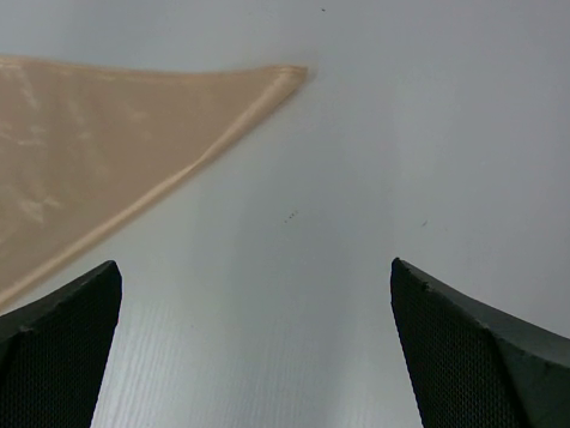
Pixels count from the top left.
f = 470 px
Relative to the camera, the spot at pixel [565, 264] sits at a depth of 36.5 cm.
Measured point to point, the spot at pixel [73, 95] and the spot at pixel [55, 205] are 10.7 cm apart.
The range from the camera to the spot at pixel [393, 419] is 34.3 cm.
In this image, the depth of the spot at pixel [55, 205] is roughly 39.6 cm.
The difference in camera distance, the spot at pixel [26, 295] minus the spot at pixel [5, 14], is -7.7 cm.
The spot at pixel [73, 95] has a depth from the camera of 42.2 cm.
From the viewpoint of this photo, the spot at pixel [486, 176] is 38.6 cm away.
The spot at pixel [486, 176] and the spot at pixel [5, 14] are 48.5 cm apart.
